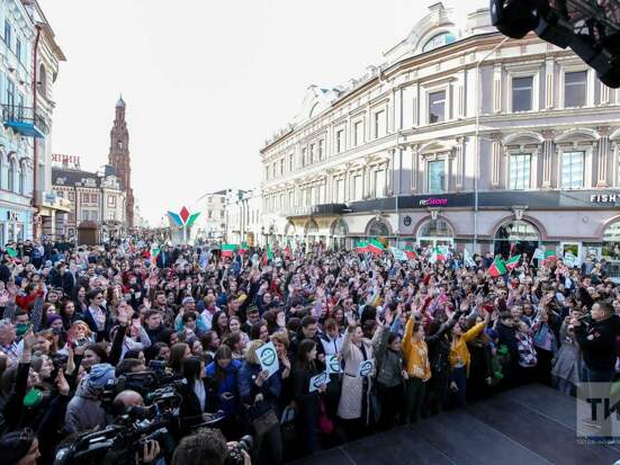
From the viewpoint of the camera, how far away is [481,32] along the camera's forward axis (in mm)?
22835

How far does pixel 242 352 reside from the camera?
191 inches

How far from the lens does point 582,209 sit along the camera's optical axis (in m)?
20.4

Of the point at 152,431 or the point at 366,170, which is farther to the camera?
the point at 366,170

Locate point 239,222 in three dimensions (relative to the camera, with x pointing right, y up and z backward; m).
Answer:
(-12.38, 1.79, -64.59)

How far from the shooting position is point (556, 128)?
2127cm

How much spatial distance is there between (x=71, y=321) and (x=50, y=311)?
0.42 m

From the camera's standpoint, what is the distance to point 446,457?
460 cm

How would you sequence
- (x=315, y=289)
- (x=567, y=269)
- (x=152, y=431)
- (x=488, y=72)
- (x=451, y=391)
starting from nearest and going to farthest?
(x=152, y=431) < (x=451, y=391) < (x=315, y=289) < (x=567, y=269) < (x=488, y=72)

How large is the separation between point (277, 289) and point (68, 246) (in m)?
18.6

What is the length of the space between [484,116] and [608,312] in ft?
67.2

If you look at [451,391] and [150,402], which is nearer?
[150,402]

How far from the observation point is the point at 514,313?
6.60m

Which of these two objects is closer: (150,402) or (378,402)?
(150,402)

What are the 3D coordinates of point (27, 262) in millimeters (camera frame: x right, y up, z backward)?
(-9690, -1039, -12683)

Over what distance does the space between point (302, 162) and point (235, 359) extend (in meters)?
37.9

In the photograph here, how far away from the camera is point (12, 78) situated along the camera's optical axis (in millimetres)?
22548

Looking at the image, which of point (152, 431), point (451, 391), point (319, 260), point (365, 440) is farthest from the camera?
point (319, 260)

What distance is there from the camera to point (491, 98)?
22.7 meters

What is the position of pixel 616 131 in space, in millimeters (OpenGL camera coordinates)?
(16574, 5487, -19935)

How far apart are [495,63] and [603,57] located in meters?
19.1

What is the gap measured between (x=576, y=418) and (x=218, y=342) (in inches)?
215

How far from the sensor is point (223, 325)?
610 cm
